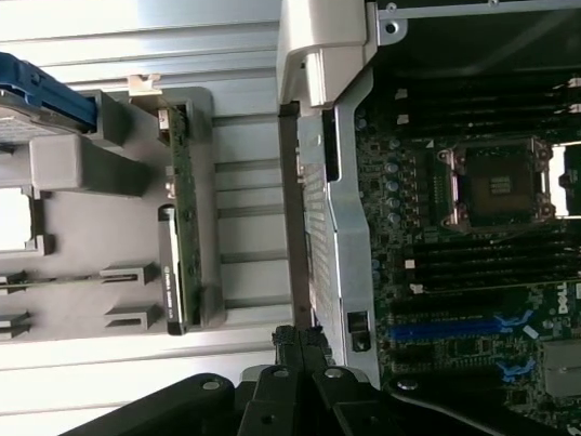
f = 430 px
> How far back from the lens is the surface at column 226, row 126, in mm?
Roughly 368 millimeters from the viewpoint.
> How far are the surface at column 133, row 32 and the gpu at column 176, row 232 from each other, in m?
0.194 meters or so.
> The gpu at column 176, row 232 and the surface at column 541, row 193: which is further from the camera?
The surface at column 541, row 193, I'd say.
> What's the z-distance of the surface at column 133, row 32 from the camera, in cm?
That's 36.1 centimeters.
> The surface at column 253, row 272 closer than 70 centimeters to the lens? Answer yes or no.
yes
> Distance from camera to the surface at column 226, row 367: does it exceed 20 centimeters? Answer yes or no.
yes
